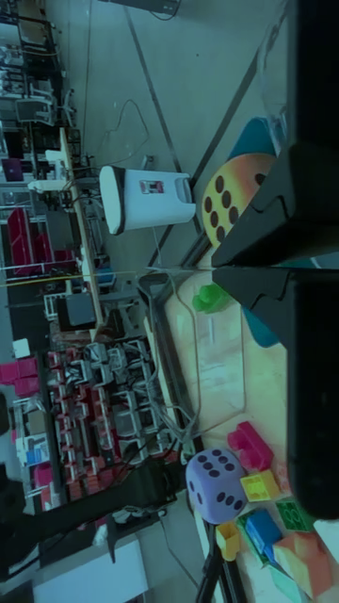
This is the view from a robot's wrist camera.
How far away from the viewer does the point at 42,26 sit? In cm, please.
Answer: It's 561.4 cm away.
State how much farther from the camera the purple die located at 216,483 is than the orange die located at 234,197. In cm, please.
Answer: The purple die located at 216,483 sits 19.1 cm further back.
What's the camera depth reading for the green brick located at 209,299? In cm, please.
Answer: I'd say 41.7 cm.
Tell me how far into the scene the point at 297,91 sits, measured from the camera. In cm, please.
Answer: 3.4 cm.
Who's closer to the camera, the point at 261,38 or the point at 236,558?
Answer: The point at 236,558, it seems.
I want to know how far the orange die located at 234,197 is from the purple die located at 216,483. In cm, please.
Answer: The distance is about 42.4 cm.
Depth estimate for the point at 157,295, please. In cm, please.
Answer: About 70.1 cm.
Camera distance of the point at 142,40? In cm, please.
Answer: It's about 259.3 cm away.
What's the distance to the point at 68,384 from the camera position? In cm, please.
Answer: Maybe 207.6 cm.
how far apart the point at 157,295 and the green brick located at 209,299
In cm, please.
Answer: 29.5 cm or so.
